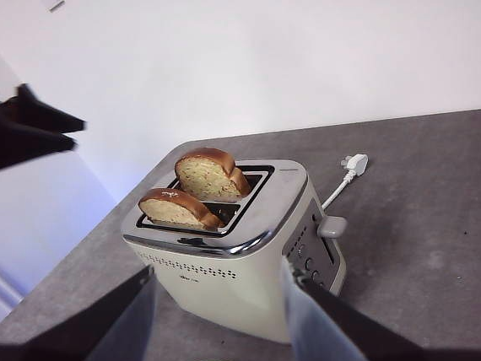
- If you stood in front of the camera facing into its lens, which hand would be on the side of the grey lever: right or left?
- left
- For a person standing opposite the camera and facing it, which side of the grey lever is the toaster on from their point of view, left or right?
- right
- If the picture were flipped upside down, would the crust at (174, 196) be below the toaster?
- yes
